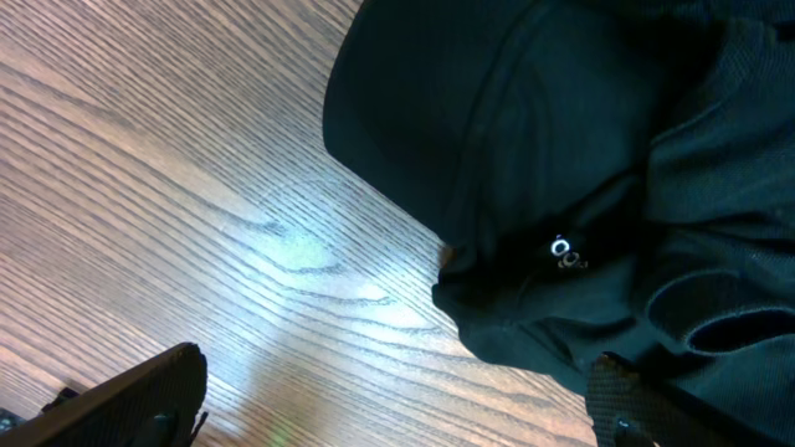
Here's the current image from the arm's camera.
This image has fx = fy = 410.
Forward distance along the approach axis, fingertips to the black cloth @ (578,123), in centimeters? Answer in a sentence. Along where the gripper points, the separation between its tips and the black cloth @ (578,123) is 9.4 cm.
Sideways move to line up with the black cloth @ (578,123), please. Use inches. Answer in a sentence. To line the gripper up with the black cloth @ (578,123), it needs to move 2.9 in to the right.
